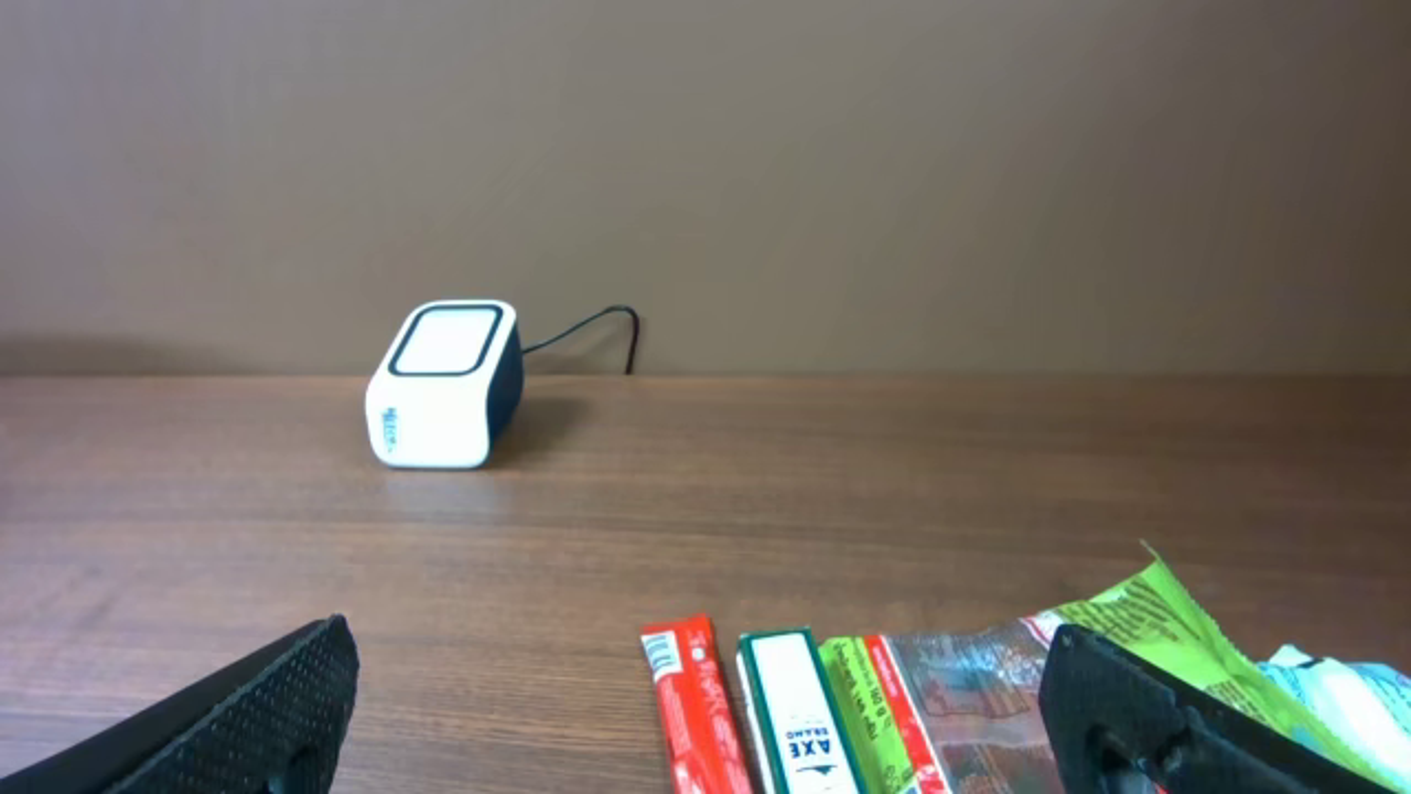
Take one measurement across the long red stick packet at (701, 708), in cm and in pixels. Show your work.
Physical size ≈ 2.9 cm
Edges: (661, 717), (728, 703)
Apparent size = √((728 − 661)² + (717 − 703)²) = 68 px
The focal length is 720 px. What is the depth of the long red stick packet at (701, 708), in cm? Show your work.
Depth = focal length × physical size ÷ apparent size = 720 × 2.9 ÷ 68 = 30.7 cm
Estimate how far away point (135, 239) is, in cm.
63.9
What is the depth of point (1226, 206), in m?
0.54
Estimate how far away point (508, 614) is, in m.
0.37
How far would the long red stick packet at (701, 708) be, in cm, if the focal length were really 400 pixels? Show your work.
Depth = focal length × physical size ÷ apparent size = 400 × 2.9 ÷ 68 = 17.1 cm
